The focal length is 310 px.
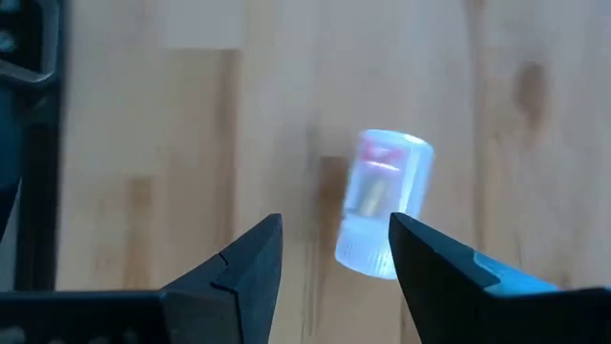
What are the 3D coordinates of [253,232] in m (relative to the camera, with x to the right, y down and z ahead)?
(-0.016, 0.017, 0.087)

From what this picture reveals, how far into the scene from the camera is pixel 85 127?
16.4 centimetres

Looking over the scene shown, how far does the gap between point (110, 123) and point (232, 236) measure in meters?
0.09

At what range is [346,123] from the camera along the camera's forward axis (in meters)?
0.16

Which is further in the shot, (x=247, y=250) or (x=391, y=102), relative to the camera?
(x=391, y=102)

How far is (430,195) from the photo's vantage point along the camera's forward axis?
0.16m

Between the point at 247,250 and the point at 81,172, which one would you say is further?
the point at 81,172

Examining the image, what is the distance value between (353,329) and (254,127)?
0.381ft

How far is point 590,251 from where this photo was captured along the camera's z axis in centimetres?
15.7

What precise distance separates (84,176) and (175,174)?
4.9 centimetres

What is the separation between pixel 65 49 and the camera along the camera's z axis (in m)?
0.17

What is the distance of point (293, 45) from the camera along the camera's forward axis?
16.3cm

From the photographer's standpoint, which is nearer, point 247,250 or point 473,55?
point 247,250

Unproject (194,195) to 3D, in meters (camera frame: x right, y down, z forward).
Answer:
(-0.061, 0.012, 0.162)

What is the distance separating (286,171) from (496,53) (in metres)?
0.13

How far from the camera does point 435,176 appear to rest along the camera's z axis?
0.16 meters

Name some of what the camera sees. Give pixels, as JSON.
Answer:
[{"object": "pale clear bottle", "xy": [384, 203]}]

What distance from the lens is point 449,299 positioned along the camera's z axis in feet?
0.23
